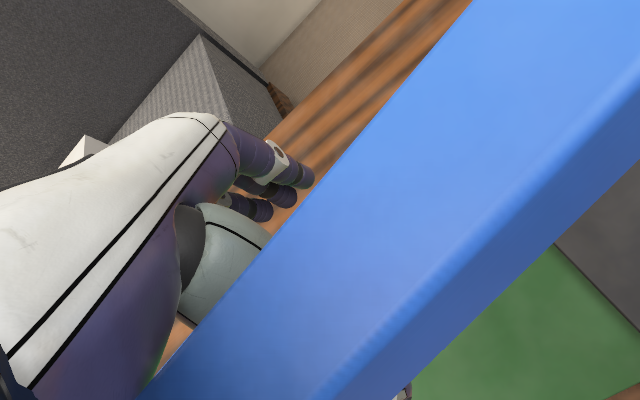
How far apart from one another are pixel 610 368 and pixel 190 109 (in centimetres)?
128.9

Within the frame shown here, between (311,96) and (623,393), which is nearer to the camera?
(623,393)

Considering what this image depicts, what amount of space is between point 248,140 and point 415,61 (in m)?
0.37

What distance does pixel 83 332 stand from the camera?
0.05 m

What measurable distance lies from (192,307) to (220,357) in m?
0.03

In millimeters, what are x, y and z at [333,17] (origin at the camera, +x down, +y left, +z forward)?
(-959, -71, 1889)

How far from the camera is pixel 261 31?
79.26 inches

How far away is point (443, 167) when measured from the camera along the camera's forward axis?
0.04 metres

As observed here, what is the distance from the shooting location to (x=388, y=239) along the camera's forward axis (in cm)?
4.3

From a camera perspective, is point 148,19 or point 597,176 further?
point 148,19

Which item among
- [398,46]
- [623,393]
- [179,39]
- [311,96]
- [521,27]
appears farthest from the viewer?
[179,39]

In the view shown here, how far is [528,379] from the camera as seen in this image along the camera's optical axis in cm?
26.5

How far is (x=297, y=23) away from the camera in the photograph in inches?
80.91

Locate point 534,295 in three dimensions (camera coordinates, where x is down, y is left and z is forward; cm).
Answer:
(7.5, -16.7, 28.1)

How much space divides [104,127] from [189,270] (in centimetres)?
180.6

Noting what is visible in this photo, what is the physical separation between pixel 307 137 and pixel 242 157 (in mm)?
386

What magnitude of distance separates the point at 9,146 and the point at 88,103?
37.9 cm

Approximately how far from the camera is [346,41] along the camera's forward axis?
175.8 centimetres

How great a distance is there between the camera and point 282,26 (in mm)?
2036

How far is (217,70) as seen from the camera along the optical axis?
1.31 metres

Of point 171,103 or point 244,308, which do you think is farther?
point 171,103

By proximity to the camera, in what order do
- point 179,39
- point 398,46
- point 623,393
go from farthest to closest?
point 179,39 > point 398,46 > point 623,393

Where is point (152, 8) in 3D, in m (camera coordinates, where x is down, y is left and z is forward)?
(-0.712, 0.623, 1.337)
